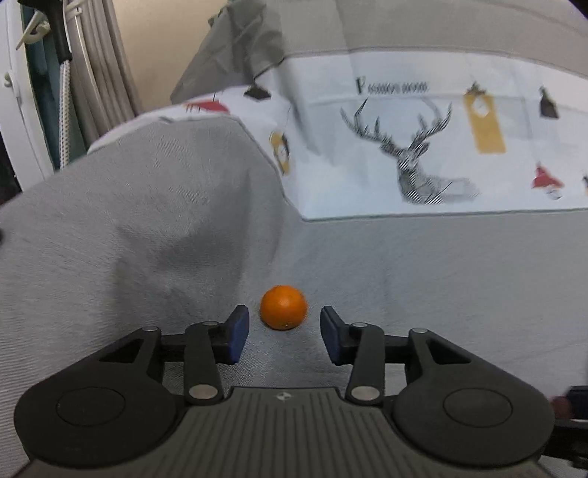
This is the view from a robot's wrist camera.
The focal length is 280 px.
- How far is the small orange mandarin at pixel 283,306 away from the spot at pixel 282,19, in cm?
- The real-world distance between the small orange mandarin at pixel 283,306 and the spot at pixel 282,19 is approximately 46.6 centimeters.
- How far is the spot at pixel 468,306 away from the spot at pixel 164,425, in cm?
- The real-world distance between the spot at pixel 468,306 and the spot at pixel 164,425 is approximately 24.5 centimeters.
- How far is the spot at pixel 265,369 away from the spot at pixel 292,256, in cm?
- The real-world distance between the spot at pixel 265,369 and the spot at pixel 292,256 is approximately 13.2 centimeters.
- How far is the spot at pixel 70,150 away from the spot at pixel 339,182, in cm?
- The real-world distance between the spot at pixel 70,150 and the spot at pixel 339,182 is approximately 58.2 centimeters.
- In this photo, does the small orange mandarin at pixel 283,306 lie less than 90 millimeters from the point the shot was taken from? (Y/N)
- N
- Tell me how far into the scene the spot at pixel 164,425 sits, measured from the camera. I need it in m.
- The spot at pixel 164,425 sits 0.043 meters from the camera.
